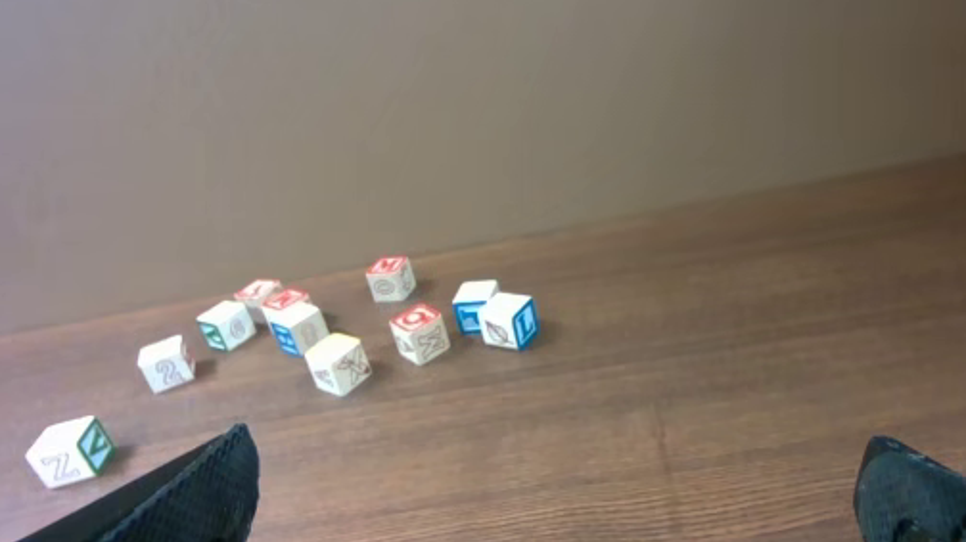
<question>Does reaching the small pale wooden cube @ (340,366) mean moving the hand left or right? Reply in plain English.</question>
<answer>Going by the photo, left.</answer>
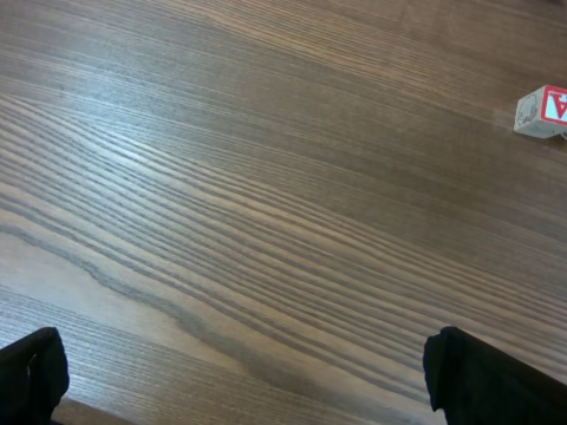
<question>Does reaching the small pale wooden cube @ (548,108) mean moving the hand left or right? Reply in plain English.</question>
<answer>Going by the photo, right.</answer>
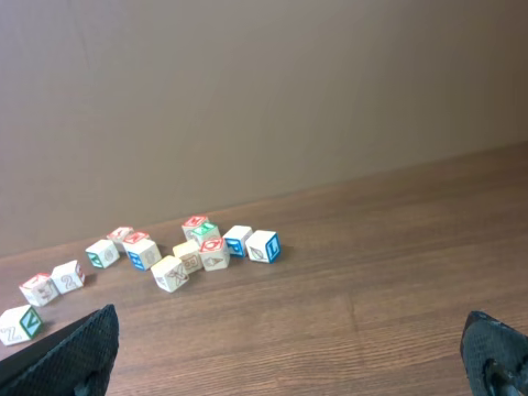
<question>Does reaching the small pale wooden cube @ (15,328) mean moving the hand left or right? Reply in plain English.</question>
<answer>Going by the photo, left.</answer>
